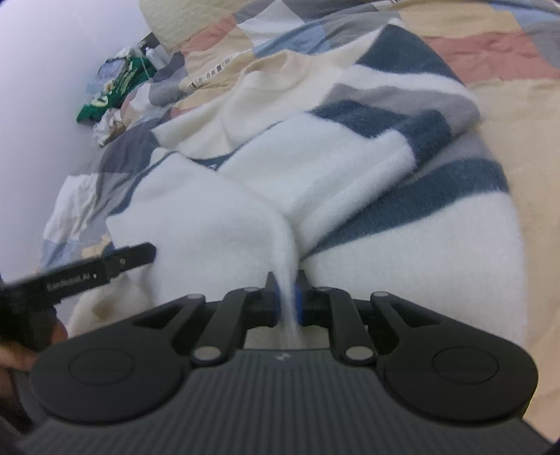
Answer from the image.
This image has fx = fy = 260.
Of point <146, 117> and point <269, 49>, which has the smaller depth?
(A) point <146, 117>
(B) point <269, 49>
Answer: (B) point <269, 49>
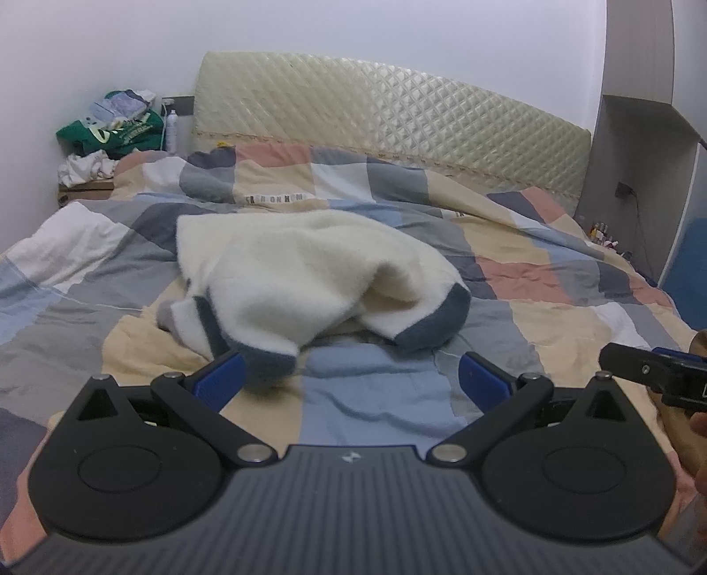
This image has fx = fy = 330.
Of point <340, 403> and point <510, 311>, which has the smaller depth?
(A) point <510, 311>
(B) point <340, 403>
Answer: (B) point <340, 403>
